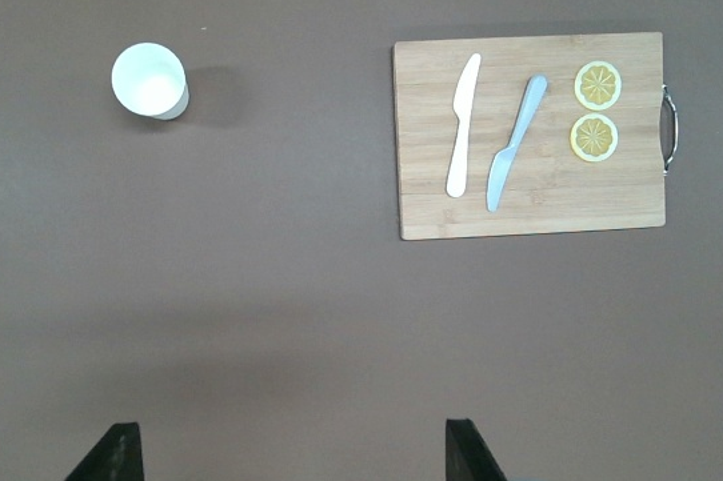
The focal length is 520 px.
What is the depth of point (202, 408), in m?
0.644
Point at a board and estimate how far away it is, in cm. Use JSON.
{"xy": [531, 135], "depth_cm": 62.5}
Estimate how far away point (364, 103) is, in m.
0.631
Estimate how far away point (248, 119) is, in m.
0.629
